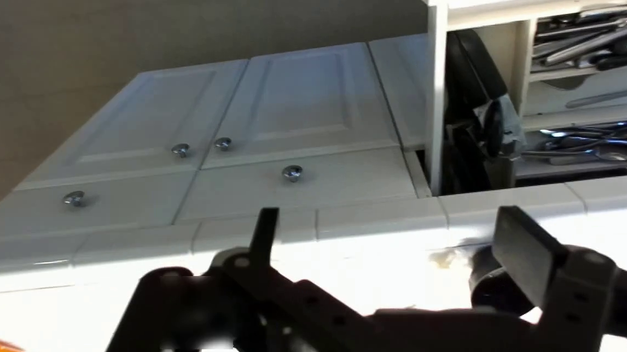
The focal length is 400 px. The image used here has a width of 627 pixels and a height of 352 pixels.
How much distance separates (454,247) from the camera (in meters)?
0.488

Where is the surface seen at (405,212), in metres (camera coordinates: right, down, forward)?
(0.113, 0.044, 0.490)

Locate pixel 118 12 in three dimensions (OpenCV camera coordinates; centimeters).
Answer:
(-59.5, -50.1, 122.6)

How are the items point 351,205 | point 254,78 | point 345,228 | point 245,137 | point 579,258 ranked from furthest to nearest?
point 254,78 > point 245,137 > point 351,205 > point 345,228 > point 579,258

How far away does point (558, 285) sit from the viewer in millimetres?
96

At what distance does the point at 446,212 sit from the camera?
0.480m

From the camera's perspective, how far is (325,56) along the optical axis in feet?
3.635

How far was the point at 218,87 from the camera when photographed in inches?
40.05

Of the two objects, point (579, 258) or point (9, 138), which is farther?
point (9, 138)

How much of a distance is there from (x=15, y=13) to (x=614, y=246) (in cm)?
160.5

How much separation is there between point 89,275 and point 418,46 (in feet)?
2.998

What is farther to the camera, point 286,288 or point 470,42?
point 470,42

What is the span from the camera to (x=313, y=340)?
8.2 cm

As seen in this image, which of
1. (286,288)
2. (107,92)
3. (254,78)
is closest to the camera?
(286,288)

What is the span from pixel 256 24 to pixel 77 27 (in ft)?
1.851

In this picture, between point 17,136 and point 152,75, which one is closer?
point 152,75

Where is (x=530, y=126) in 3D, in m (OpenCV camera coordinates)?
(0.307, -0.070, 0.567)

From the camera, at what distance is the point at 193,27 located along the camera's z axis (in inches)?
48.67

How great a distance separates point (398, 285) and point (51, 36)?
1340 millimetres

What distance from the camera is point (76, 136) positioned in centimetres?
87.0

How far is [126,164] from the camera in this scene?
72.8cm

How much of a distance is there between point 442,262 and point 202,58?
3.490 feet

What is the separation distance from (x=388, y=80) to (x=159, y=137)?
0.506 meters
